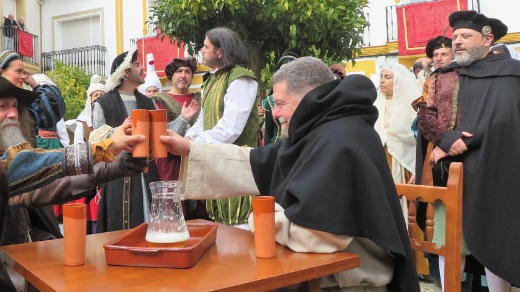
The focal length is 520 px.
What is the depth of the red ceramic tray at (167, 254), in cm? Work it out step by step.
Edge pixels: (104, 244), (213, 244)
Real span ≈ 34.4 cm
Span in the image = 213 - 104 = 109 px
Depth = focal length · real span / span in the image = 520 · 34.4 / 109 = 164.1 cm
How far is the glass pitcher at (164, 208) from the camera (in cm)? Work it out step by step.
Edge pixels: (167, 180), (167, 243)
Real span ≈ 21.1 cm
Span in the image = 243 - 180 = 63 px
Depth = focal length · real span / span in the image = 520 · 21.1 / 63 = 174.2 cm
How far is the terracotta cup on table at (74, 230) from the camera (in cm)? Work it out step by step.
Edge pixels: (74, 203), (74, 266)
Real span ≈ 20.7 cm
Span in the image = 266 - 203 = 63 px
Depth = focal length · real span / span in the image = 520 · 20.7 / 63 = 170.9 cm
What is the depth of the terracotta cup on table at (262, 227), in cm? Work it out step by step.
Edge pixels: (263, 196), (264, 258)
Real span ≈ 20.1 cm
Span in the image = √((264 - 263)² + (258 - 196)²) = 62 px
Depth = focal length · real span / span in the image = 520 · 20.1 / 62 = 168.6 cm
